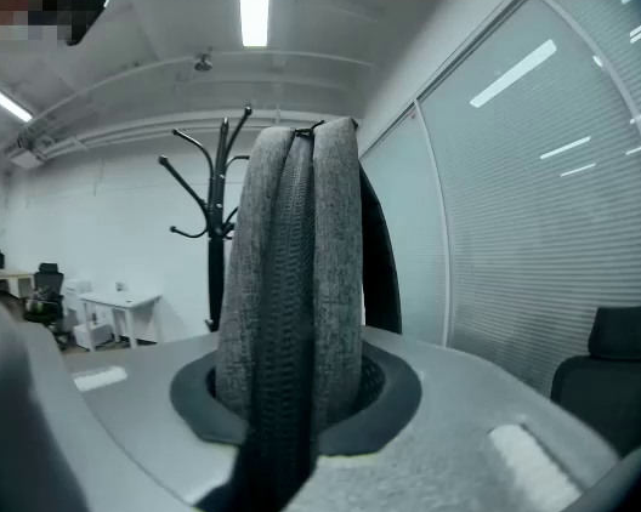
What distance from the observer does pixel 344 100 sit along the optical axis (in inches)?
76.43

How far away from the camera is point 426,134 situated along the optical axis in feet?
3.41

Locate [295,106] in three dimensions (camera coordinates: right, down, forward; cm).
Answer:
(-27.4, -186.9, 182.8)

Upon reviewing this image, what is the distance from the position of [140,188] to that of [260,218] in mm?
2819

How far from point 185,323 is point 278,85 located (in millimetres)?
3105

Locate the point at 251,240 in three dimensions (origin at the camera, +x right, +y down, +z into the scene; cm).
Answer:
(-2.8, -0.6, 7.1)

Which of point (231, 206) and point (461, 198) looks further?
point (231, 206)

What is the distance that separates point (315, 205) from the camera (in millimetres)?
81

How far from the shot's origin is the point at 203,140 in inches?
70.20

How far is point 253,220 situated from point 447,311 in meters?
1.37

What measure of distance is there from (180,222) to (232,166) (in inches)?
37.01

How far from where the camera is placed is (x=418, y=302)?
137.0 cm

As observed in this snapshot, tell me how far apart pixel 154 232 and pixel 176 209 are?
39.9 cm

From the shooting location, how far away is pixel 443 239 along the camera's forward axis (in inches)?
43.20

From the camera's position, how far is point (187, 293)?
1.81 metres

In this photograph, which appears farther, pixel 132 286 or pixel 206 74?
pixel 132 286

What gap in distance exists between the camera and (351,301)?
0.241 feet

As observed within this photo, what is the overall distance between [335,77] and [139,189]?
2924 millimetres

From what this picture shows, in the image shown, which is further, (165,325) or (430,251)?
(165,325)

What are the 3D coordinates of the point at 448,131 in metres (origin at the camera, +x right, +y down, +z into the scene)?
(0.833, -0.745, 0.884)

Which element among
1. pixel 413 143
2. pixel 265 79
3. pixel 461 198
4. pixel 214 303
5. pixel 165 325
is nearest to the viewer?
pixel 214 303

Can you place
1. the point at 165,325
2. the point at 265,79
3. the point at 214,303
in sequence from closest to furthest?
1. the point at 214,303
2. the point at 265,79
3. the point at 165,325

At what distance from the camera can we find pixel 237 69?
4.421 feet
